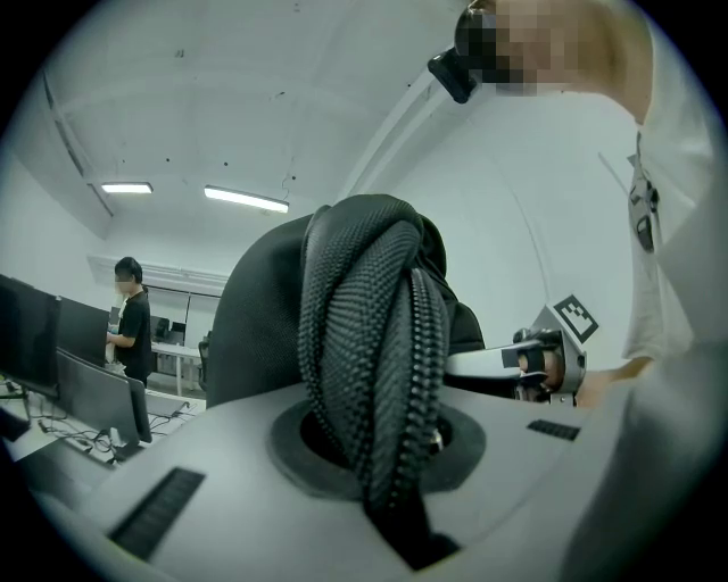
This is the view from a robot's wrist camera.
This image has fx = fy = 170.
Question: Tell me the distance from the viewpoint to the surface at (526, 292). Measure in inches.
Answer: ~24.7 inches.

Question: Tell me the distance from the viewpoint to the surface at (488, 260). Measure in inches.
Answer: ~32.2 inches.

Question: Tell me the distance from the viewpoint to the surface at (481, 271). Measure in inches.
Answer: ~33.4 inches.

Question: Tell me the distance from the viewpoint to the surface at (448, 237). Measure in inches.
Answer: ~42.3 inches.

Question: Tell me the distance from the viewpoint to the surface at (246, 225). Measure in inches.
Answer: ~107.5 inches.

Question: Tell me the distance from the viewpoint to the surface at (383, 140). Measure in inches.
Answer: ~47.8 inches.

